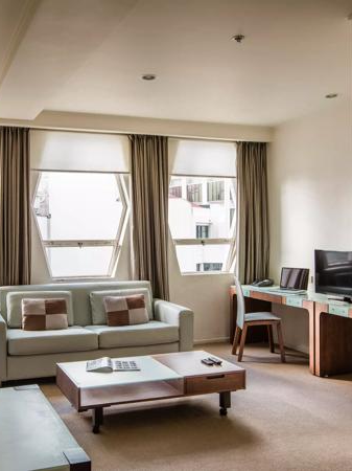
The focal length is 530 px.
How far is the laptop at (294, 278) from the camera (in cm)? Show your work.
Edges: (280, 278), (308, 278)
Physical size ~ 31.8 cm
Apparent size = 308 - 280 = 28 px
Distance = focal length * physical size / apparent size = 530 * 31.8 / 28 = 601.9 cm
